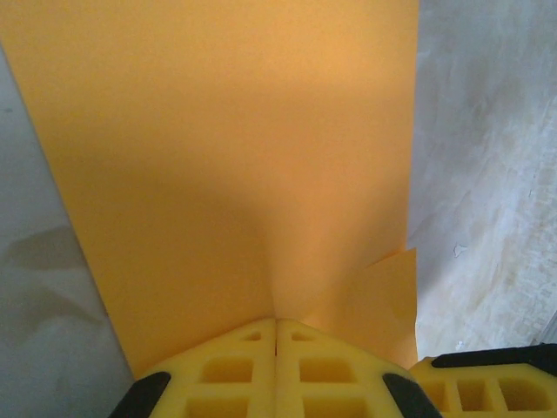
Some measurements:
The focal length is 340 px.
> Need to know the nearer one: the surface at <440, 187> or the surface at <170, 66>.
Looking at the surface at <440, 187> and the surface at <170, 66>, the camera sits closer to the surface at <170, 66>.
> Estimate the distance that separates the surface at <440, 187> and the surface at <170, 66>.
In the real scene, the surface at <440, 187> and the surface at <170, 66> are separated by 124 mm, point to point.
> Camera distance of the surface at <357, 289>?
In camera coordinates, the surface at <357, 289> has a depth of 119 mm.
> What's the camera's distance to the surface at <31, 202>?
The distance from the camera to the surface at <31, 202> is 53 mm.
